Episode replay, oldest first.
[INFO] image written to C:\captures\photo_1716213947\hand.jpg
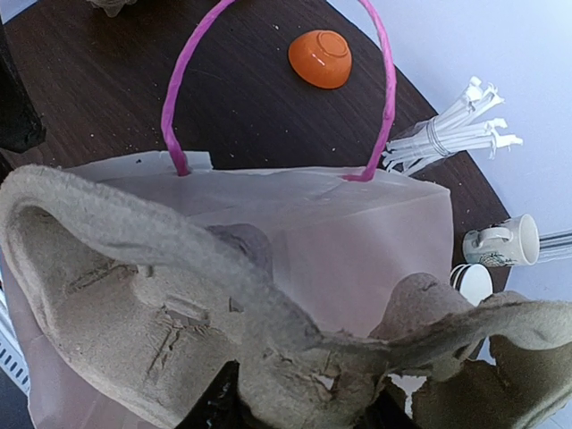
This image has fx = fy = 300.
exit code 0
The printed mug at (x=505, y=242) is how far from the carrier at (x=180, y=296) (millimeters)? 519 mm
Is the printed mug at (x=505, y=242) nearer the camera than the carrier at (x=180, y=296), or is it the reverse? the carrier
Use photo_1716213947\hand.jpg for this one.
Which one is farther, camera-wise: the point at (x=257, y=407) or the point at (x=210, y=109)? the point at (x=210, y=109)
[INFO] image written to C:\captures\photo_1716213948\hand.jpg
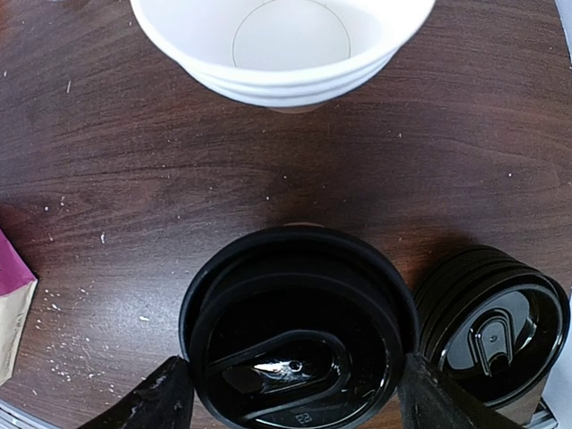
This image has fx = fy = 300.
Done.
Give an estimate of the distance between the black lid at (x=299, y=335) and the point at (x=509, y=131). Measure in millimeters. 199 mm
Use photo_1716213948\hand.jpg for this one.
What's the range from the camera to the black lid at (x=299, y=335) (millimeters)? 86 mm
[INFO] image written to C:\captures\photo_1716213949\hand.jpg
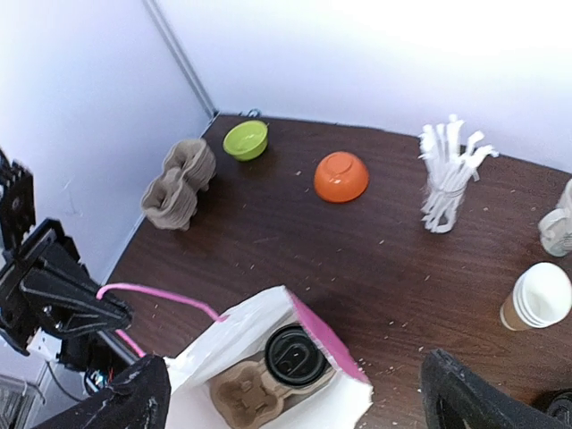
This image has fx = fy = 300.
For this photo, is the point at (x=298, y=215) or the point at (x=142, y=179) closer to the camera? the point at (x=298, y=215)
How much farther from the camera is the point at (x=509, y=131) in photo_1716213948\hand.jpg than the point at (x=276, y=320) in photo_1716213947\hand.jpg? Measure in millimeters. 107 mm
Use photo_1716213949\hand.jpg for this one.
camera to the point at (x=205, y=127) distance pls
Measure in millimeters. 959 mm
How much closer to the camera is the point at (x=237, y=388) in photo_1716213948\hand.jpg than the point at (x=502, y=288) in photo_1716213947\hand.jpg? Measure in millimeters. 476 mm
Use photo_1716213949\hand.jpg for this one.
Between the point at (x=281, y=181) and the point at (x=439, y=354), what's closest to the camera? the point at (x=439, y=354)
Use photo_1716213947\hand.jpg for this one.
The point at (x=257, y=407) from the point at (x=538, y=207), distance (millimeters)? 786 mm
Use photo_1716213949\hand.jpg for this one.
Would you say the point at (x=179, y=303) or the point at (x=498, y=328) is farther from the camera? the point at (x=179, y=303)
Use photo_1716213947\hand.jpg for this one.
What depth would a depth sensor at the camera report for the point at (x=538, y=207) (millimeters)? 562 mm
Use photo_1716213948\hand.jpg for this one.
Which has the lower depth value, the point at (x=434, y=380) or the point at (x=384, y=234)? the point at (x=434, y=380)
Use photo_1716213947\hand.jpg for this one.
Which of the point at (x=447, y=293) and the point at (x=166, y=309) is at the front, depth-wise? the point at (x=447, y=293)
